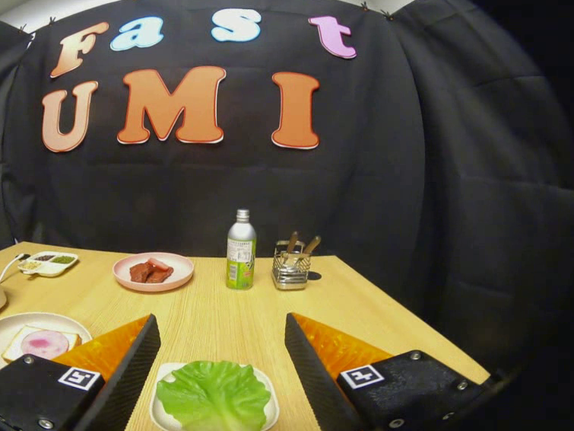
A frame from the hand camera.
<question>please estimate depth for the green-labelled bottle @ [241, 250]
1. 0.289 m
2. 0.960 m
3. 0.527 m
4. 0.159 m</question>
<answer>3.</answer>
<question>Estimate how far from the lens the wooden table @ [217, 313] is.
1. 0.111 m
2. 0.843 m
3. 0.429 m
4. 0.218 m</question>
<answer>3.</answer>
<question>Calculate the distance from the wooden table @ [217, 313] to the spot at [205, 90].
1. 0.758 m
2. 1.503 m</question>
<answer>1.</answer>
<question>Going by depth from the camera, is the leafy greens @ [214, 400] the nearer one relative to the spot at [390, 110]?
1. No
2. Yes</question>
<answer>2.</answer>
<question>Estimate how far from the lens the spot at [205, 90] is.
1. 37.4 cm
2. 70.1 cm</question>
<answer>2.</answer>
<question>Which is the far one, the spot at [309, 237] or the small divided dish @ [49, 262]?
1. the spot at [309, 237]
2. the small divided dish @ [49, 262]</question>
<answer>1.</answer>
